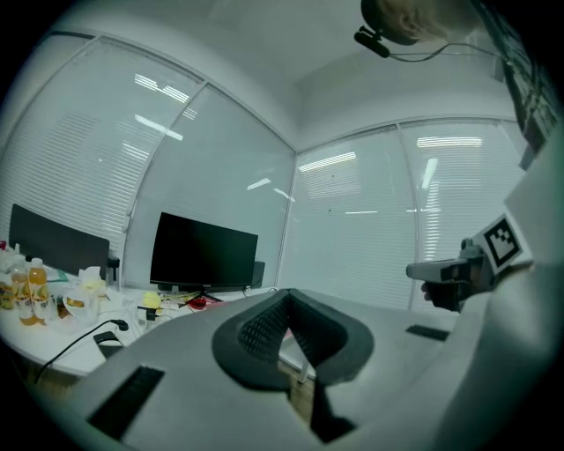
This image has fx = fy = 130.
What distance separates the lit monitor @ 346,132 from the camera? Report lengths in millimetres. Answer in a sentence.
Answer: I don't see any lit monitor in this image.
is there a monitor here
Answer: Yes.
camera to the surface at 330,177 distance pls
Report lengths in millimetres. Answer in a sentence.
Answer: The surface at 330,177 sits 1196 millimetres from the camera.
